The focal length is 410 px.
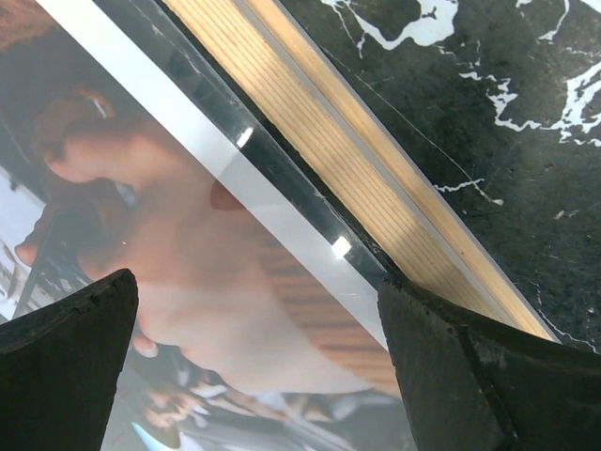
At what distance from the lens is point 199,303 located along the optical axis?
0.191 m

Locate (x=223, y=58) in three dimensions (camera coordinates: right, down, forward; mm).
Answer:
(-26, -56, 134)

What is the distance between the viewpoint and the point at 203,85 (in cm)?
13.9

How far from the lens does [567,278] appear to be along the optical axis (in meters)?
0.142

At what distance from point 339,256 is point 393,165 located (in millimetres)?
41

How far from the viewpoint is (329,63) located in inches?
5.05

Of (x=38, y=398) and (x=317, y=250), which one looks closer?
(x=38, y=398)

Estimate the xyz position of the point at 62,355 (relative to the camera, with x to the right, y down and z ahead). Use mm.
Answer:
(-55, 30, 89)

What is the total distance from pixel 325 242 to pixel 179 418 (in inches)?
6.59

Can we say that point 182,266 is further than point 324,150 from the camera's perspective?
Yes

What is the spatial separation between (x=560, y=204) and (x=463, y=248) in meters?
0.031

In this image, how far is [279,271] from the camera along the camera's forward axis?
16.9cm

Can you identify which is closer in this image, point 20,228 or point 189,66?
point 189,66

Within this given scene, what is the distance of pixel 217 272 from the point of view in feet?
0.585

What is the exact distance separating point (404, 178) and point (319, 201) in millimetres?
30

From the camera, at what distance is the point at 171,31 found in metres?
0.133

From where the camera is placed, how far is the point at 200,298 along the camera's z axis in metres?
0.189

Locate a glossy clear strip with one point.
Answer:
(296, 192)
